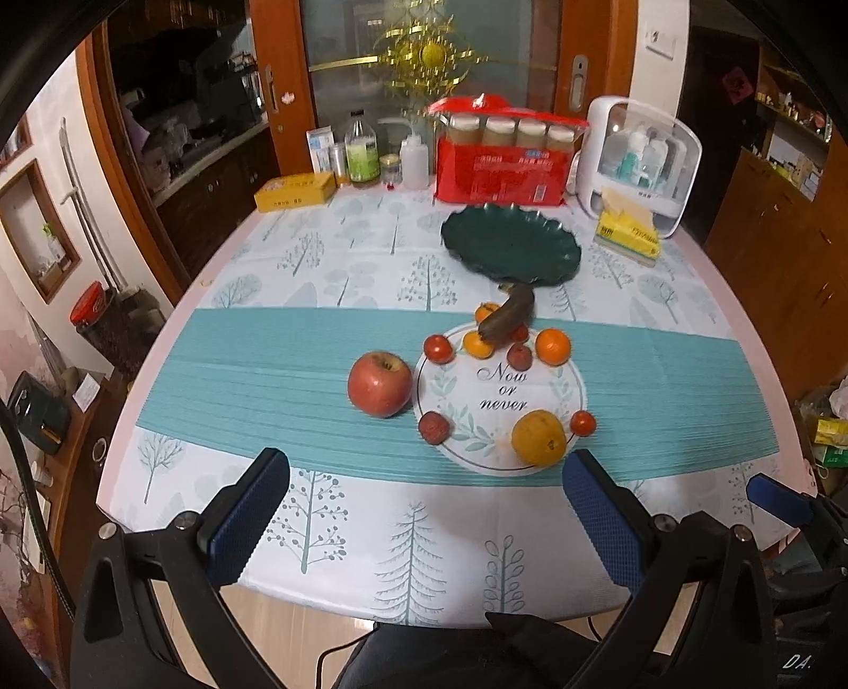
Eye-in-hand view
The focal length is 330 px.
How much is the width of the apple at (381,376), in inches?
2.5
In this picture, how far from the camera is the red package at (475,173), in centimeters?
55.8
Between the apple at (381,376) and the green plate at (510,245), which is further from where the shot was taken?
green plate
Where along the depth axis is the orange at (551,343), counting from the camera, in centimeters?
35.8
